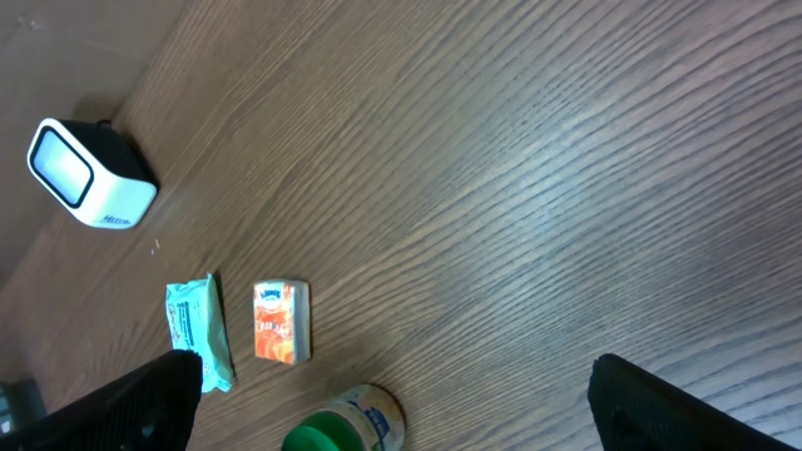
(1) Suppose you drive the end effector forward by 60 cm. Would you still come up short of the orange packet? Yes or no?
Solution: No
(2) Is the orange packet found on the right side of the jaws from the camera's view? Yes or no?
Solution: No
